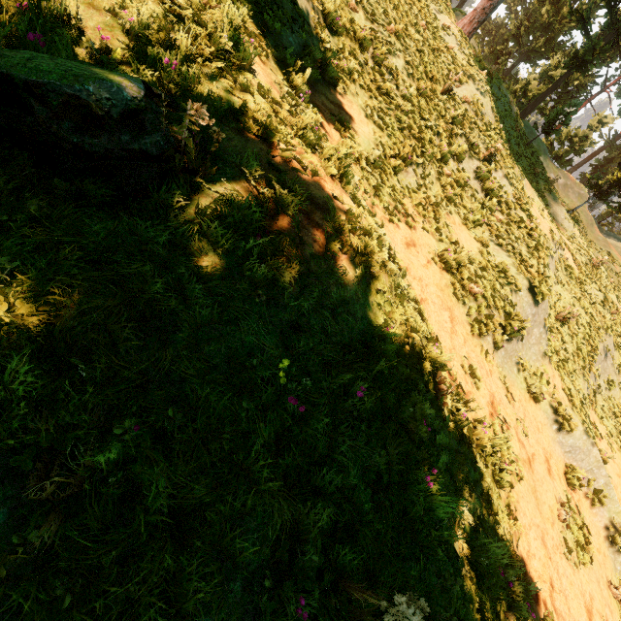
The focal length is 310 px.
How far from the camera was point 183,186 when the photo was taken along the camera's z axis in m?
2.77

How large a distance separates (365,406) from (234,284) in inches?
62.2

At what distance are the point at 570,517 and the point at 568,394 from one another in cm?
513

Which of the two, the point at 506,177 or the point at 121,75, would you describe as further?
the point at 506,177

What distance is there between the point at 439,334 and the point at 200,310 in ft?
18.6

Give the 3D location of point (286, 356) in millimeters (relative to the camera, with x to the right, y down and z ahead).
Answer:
(-195, 378, 2545)

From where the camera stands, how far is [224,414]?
207 cm

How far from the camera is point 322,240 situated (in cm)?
323

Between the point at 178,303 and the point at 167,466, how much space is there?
107 cm

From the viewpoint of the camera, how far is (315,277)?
2.93m

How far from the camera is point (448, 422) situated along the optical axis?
450 cm

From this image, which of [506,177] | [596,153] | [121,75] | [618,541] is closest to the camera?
[121,75]

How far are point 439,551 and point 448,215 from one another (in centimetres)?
927

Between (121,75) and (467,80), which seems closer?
(121,75)

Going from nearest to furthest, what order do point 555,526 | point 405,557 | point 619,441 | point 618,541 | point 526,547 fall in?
point 405,557, point 526,547, point 555,526, point 618,541, point 619,441

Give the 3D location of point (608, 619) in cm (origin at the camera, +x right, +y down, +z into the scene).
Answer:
(660, 683, 686)

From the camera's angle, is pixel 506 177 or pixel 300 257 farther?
pixel 506 177

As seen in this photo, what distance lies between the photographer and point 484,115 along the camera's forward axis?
13.3 meters

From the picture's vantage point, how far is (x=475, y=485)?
4965 millimetres

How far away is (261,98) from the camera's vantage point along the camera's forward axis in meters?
4.32

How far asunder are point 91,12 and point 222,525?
5.26 meters

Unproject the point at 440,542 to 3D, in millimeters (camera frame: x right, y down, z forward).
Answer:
(1177, 2112, 2822)

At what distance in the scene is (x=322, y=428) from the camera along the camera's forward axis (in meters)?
2.33
